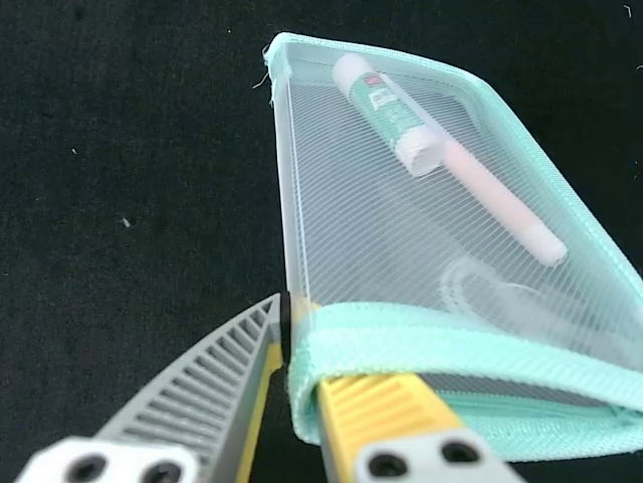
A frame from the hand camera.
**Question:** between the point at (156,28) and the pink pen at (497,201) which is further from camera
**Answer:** The point at (156,28)

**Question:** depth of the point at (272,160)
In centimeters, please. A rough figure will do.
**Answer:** 26 centimeters

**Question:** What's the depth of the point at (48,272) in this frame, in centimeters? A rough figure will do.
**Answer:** 24 centimeters

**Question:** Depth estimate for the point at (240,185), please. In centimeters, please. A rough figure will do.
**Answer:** 26 centimeters

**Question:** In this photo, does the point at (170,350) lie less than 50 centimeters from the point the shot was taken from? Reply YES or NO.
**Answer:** YES

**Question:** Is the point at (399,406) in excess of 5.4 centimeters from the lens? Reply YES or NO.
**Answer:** YES

